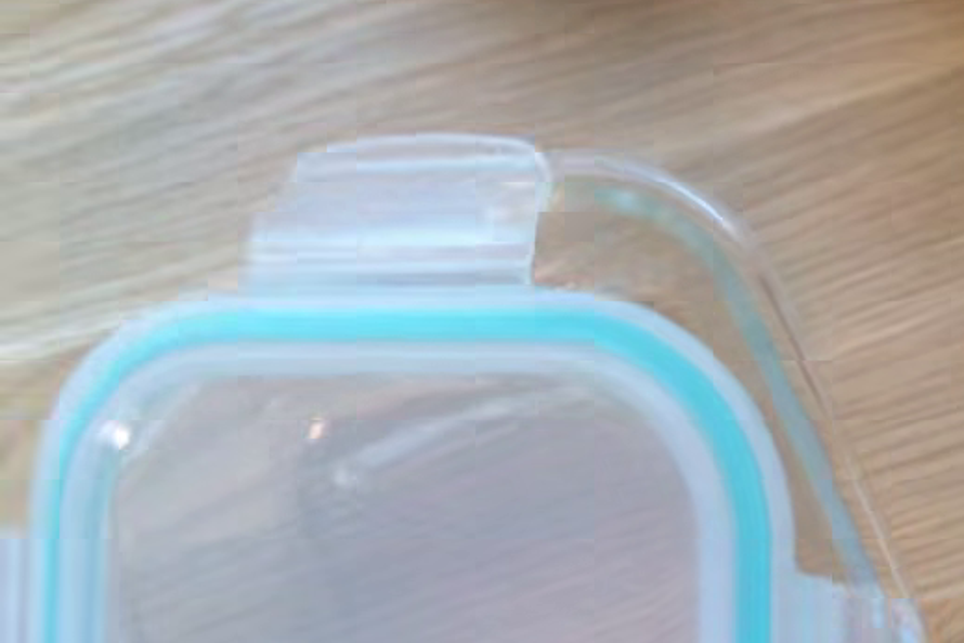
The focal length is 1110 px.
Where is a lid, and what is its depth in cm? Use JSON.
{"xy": [485, 461], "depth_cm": 24.1}
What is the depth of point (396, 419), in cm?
24.4
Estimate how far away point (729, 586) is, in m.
0.233
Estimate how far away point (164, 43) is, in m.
0.266
